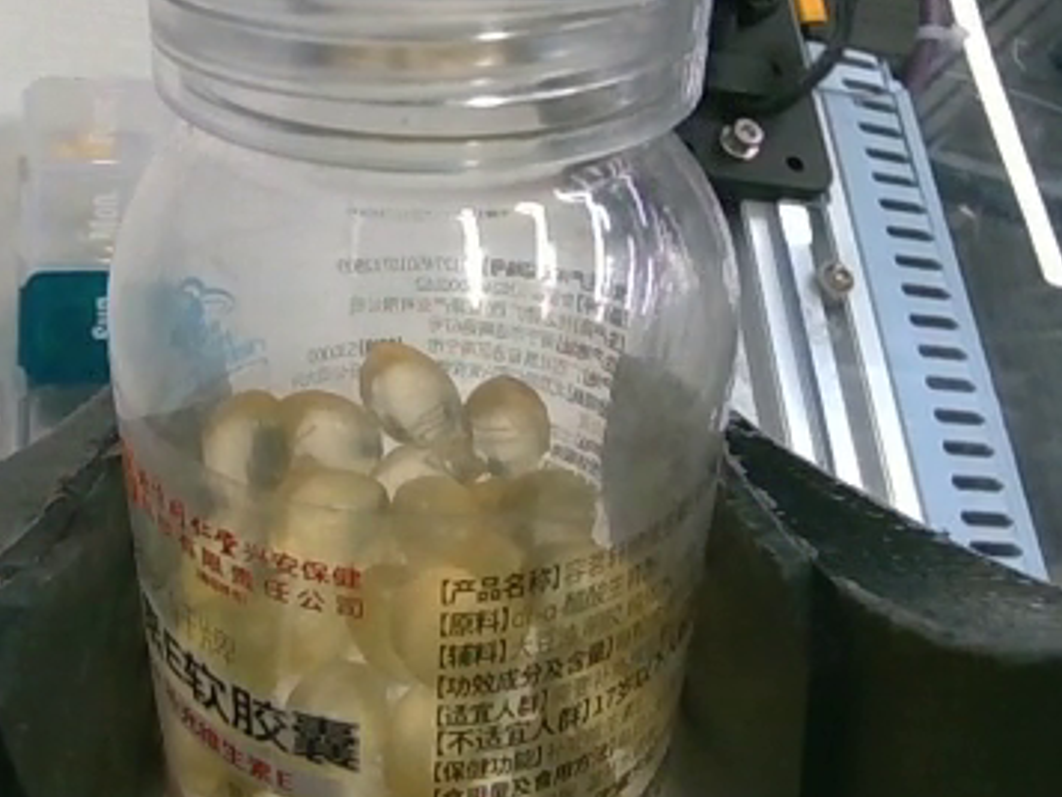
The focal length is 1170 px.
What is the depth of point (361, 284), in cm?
8.4
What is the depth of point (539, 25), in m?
0.077
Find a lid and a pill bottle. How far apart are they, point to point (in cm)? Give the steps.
Lid: at (364, 7), depth ≈ 7.7 cm
Pill bottle: at (423, 298), depth ≈ 8.4 cm
Offset across the image ≈ 2.0 cm
Depth offset = 8.4 - 7.7 = 0.7 cm
Distance = √(offset across the image² + depth offset²) = √(2.0² + 0.7²) = 2.1 cm
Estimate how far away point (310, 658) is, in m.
0.086
